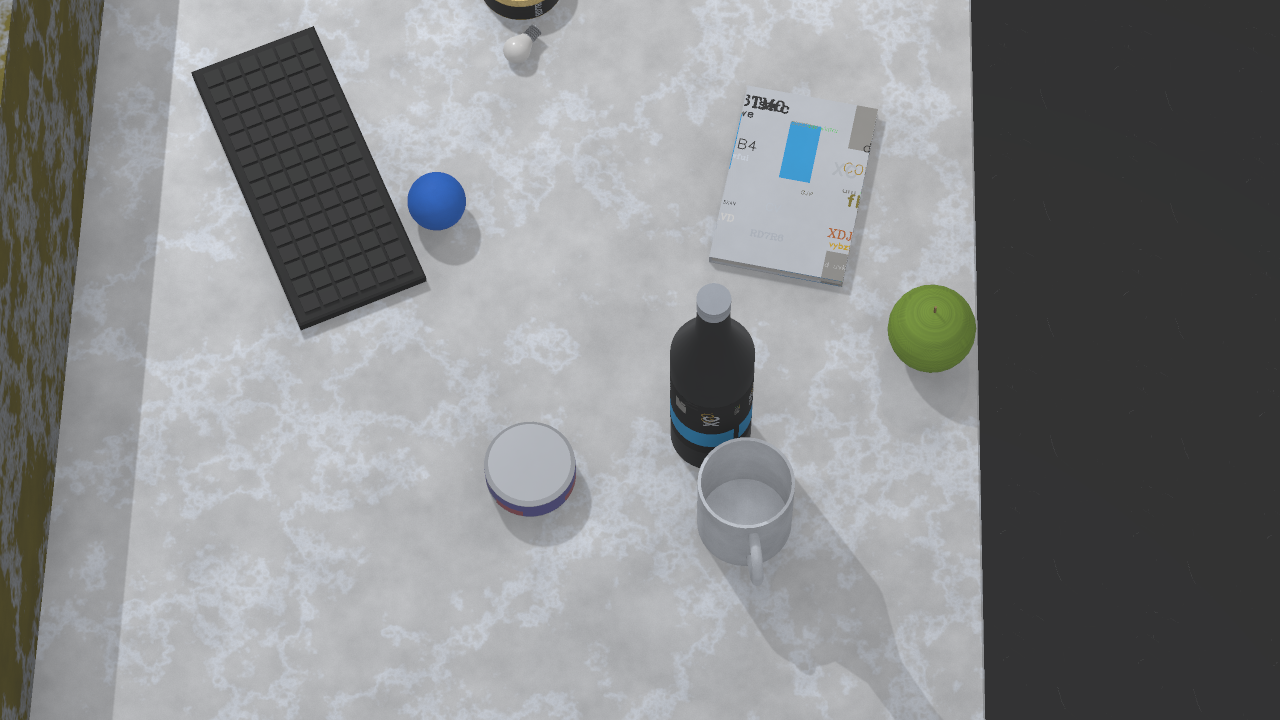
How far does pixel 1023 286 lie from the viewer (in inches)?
148.10

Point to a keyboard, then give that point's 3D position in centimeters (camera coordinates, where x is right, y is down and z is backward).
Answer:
(308,178), at (-32.3, -17.7, -311.6)

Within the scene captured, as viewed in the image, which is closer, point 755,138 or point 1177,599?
point 755,138

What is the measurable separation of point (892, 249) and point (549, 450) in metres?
0.398

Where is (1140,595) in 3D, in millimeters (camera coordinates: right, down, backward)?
(564, 265, -3607)

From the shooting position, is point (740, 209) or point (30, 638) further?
point (740, 209)

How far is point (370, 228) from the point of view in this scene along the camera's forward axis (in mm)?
3091

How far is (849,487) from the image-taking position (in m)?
2.996

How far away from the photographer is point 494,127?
315.2cm

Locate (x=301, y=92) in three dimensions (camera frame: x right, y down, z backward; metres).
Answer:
(-0.333, -0.263, -3.151)

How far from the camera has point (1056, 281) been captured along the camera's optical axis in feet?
12.348

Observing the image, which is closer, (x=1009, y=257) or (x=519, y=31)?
(x=519, y=31)

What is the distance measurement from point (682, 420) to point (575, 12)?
19.75 inches

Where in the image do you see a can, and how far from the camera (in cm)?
(530,469), 296.9 cm

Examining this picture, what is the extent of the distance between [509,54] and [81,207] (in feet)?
1.459

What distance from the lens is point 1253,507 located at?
3.648m

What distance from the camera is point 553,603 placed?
295.3 cm

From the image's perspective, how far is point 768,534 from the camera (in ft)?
9.526

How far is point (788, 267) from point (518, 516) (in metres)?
0.358
